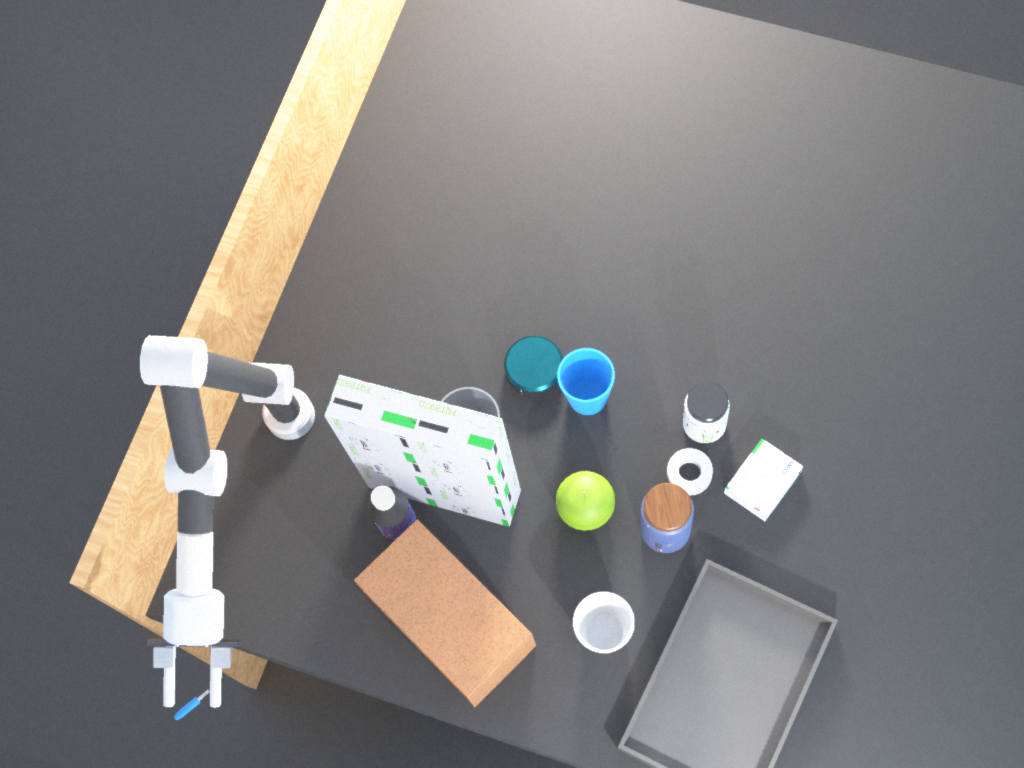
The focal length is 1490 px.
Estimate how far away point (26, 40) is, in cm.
319.3
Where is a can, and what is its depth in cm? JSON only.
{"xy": [533, 366], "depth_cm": 210.7}
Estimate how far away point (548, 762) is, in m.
2.605
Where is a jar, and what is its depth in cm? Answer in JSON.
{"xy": [666, 517], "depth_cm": 192.5}
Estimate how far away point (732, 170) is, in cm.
222.5
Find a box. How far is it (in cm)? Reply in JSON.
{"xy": [446, 612], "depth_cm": 193.5}
